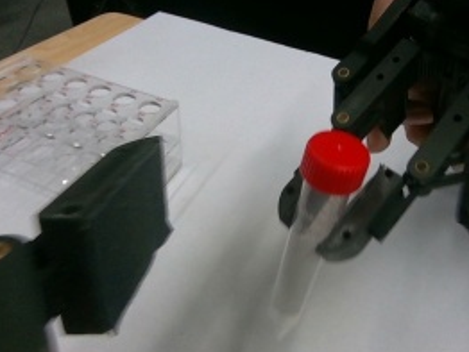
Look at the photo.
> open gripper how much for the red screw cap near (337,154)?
1.9 cm
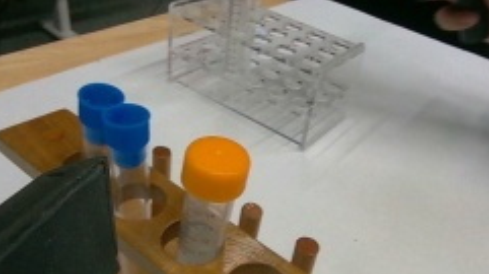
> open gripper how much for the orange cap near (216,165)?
2.0 cm
